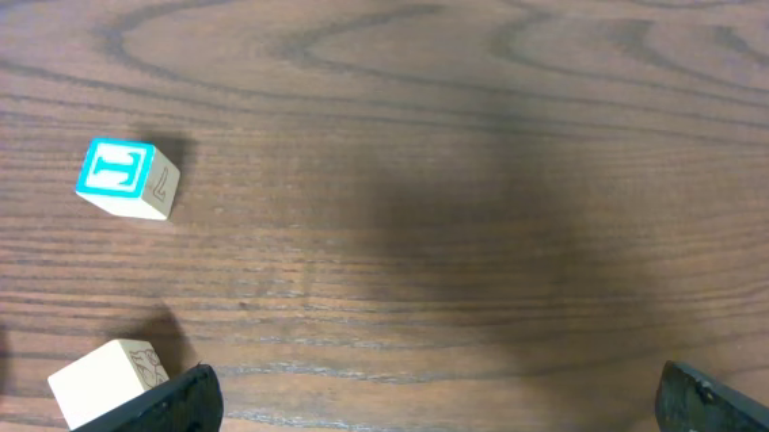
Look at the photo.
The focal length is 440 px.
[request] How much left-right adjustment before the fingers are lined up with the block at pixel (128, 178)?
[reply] Left by 5.8 inches
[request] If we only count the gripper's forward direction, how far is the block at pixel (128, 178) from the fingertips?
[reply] 5.2 inches
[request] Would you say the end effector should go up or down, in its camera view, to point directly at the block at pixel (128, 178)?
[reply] Up
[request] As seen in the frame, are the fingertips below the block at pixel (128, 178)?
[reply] Yes
